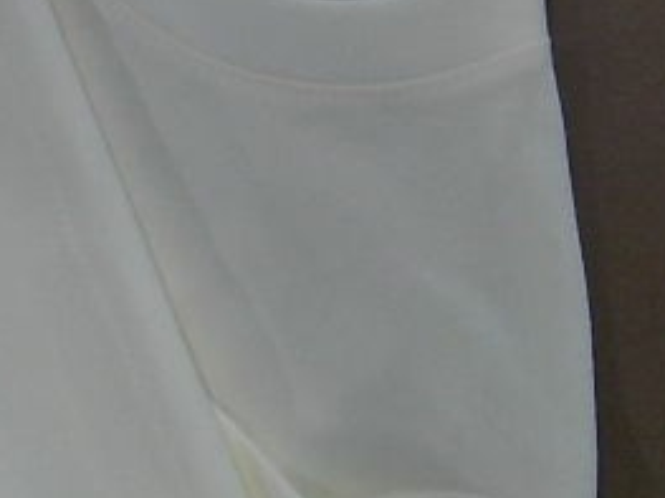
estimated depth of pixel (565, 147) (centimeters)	26
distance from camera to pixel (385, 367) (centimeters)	27
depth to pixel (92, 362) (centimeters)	29
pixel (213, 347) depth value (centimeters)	29
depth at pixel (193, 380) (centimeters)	29
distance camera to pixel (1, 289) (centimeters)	30
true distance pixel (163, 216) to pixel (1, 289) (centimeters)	5
